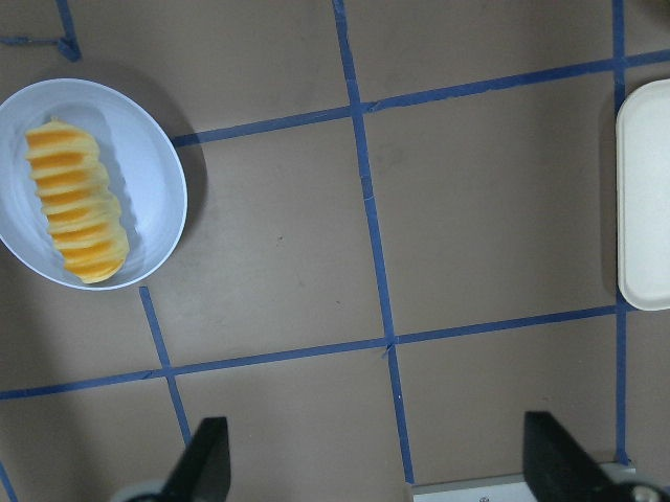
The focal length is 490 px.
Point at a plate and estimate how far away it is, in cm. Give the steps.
Pixel: (148, 182)
Opposite edges: (93, 83), (93, 290)
Size in the image = 290 - 83 = 207 px
Physical size ~ 19.8 cm
Depth = focal length * physical size / size in the image = 490 * 19.8 / 207 = 46.9 cm
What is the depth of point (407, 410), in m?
0.540
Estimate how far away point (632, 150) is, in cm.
45.1
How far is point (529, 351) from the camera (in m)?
0.515
